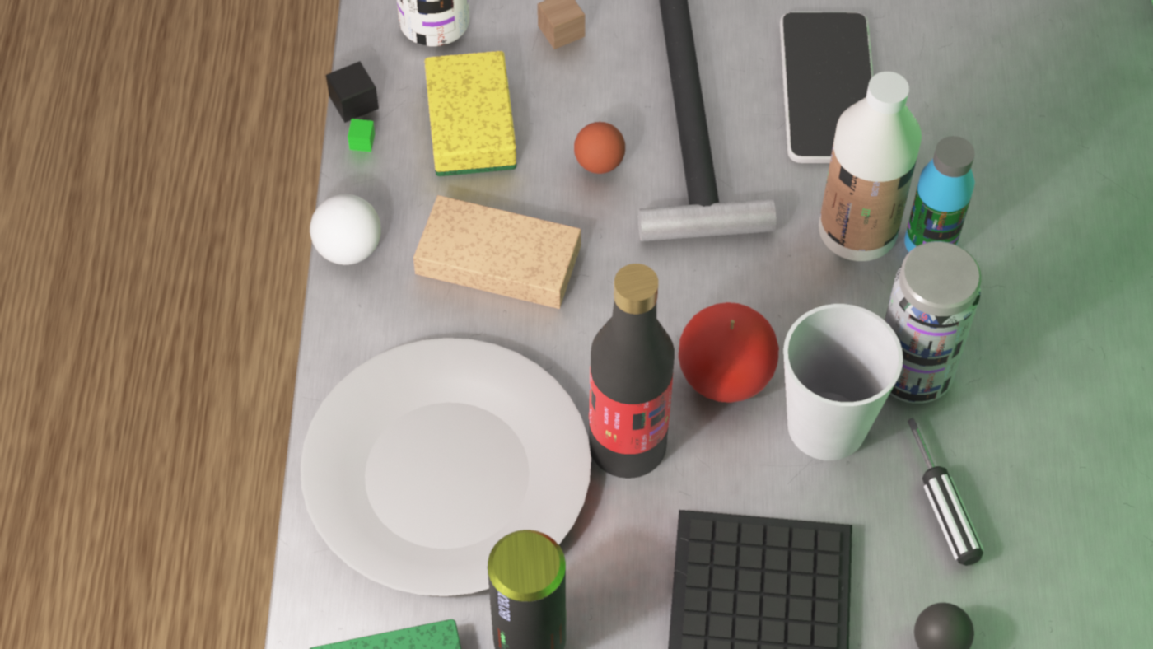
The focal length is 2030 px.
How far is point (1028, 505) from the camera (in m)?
1.54
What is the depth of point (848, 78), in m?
1.74
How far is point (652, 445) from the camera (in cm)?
151.6
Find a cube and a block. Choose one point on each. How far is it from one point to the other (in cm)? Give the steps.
Cube: at (352, 91), depth ≈ 170.3 cm
Block: at (361, 135), depth ≈ 169.6 cm
Gap in the image plane ≈ 3.8 cm
Depth gap = 170.3 - 169.6 = 0.7 cm
Distance = sqrt(gap in the image plane^2 + depth gap^2) = sqrt(3.8^2 + 0.7^2) = 3.9 cm
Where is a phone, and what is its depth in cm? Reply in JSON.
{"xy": [822, 77], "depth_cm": 174.3}
